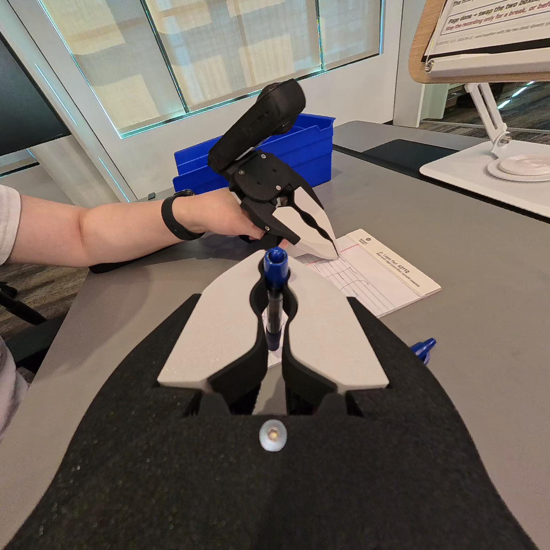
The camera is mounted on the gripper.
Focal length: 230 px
Operator: Which is farther away in this picture, the blue pen @ <274, 285> or the blue bin @ <297, 149>? Use a full sentence.
Robot: Of the blue pen @ <274, 285> and the blue bin @ <297, 149>, the one sitting further away is the blue bin.
Operator: Camera-to-spot at <454, 198> range? Use a full sentence.
Robot: The estimated depth of the spot at <454, 198> from the camera is 31.1 cm.
Operator: Looking at this photo, what's the depth of the spot at <56, 32>? Use a full sentence.
Robot: In camera coordinates, the spot at <56, 32> has a depth of 178.5 cm.
Operator: Given 10 cm, is the spot at <377, 314> nearer the camera than that? (yes/no)
Robot: No.
